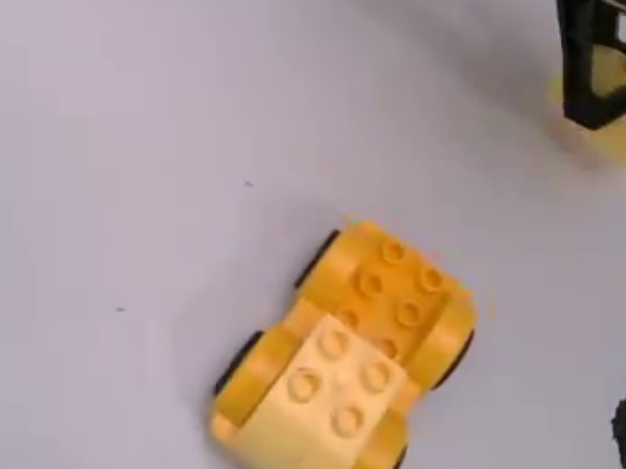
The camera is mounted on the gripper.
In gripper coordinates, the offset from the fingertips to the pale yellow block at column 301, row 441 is 0.7 cm to the right, 9.4 cm down and 7.7 cm forward.
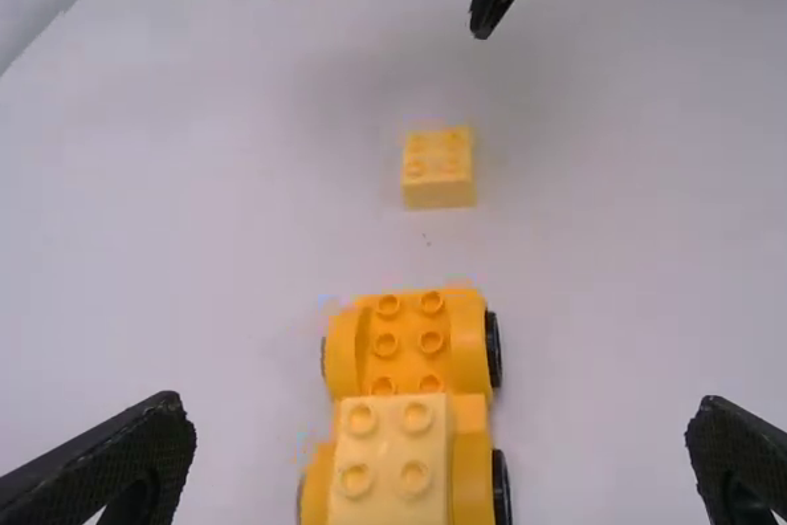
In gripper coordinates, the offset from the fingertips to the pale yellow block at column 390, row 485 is 1.3 cm to the left, 4.8 cm down and 2.4 cm forward.
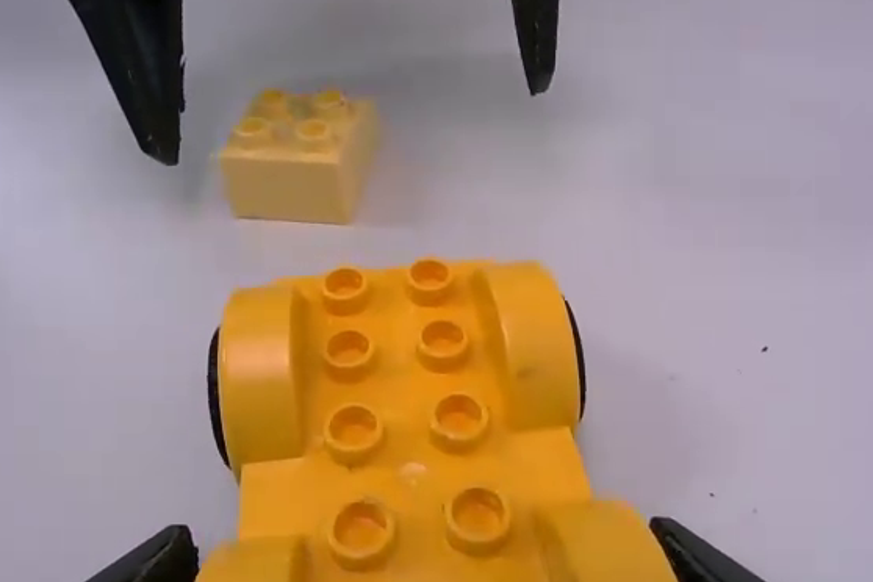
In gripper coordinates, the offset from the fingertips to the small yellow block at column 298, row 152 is 3.1 cm to the left, 4.6 cm up and 8.8 cm forward.
